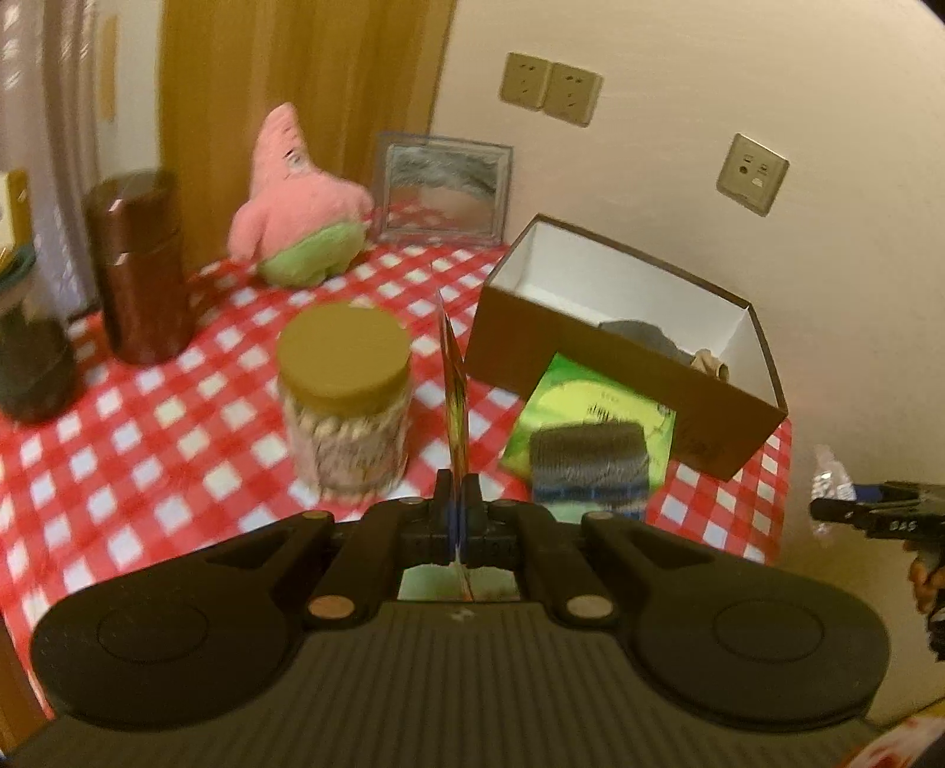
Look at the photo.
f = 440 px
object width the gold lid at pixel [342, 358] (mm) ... 89
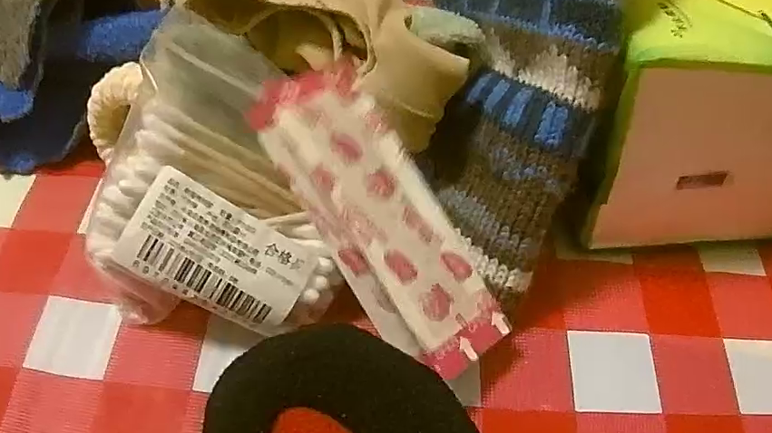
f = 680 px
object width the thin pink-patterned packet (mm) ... 30
